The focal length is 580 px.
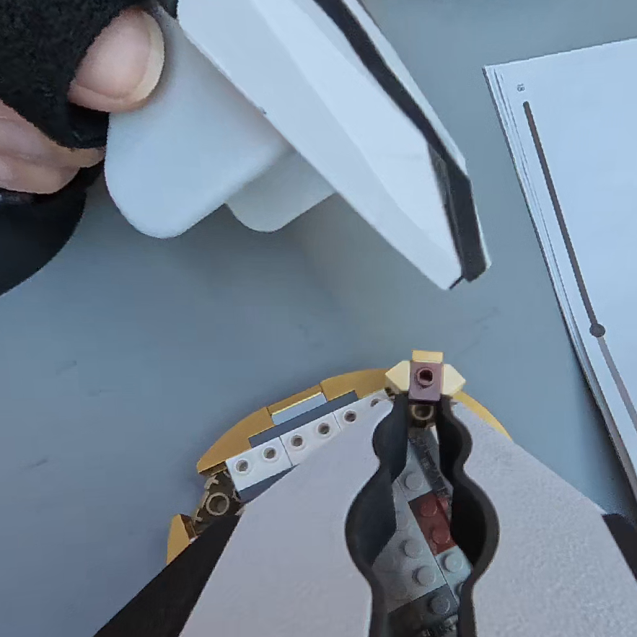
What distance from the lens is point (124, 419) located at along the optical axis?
19.2 centimetres

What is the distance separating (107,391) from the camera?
0.197 meters

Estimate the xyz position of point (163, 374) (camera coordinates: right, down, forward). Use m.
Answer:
(-0.047, 0.021, 0.197)

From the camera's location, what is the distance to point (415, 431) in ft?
0.514

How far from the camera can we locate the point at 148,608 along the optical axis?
0.078 metres

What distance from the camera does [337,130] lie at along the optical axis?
0.373 feet

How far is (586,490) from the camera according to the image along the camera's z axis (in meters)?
0.156

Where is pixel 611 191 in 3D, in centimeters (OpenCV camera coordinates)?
(10.2, -4.2, 20.0)

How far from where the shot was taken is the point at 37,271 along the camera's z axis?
22.2 centimetres

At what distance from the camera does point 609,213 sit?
19.6 cm

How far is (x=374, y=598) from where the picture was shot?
7.3 centimetres

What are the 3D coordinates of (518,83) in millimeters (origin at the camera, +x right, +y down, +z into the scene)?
(75, -82, 226)
